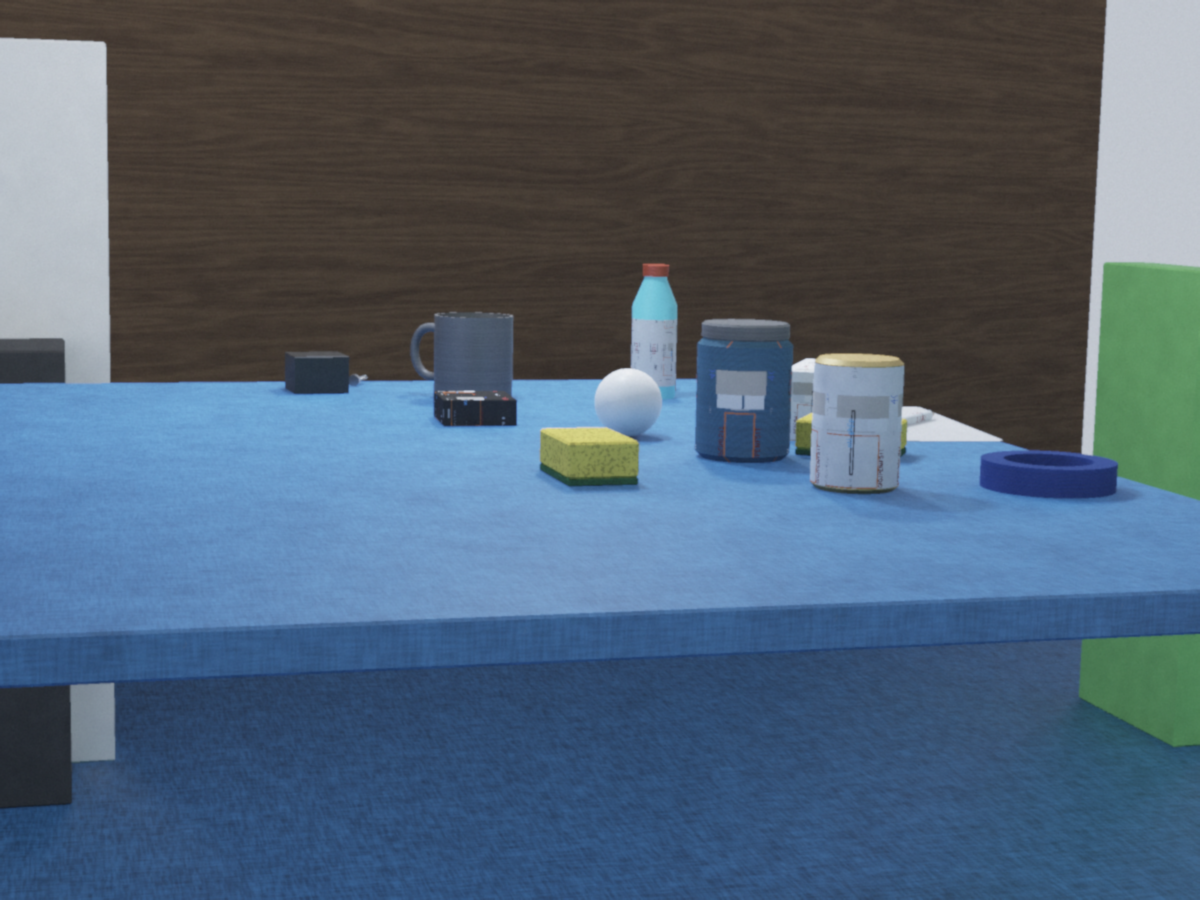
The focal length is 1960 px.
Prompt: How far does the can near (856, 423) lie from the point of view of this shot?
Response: about 1.61 m

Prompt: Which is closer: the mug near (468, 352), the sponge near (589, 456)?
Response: the sponge

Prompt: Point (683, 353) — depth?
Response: about 6.05 m

